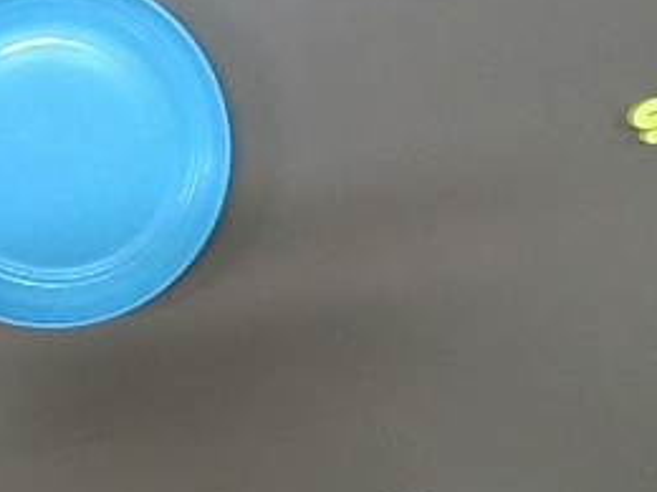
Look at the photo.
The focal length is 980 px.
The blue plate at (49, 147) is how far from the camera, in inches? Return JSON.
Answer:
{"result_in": 20.6}
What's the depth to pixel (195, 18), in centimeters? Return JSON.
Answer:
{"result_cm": 52.5}
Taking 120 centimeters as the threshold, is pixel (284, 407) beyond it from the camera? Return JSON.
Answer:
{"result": false}
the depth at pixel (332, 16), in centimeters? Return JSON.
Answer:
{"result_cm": 53.6}
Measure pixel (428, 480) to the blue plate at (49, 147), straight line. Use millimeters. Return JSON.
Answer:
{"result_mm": 297}
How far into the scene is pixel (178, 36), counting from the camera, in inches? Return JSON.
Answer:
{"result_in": 19.8}
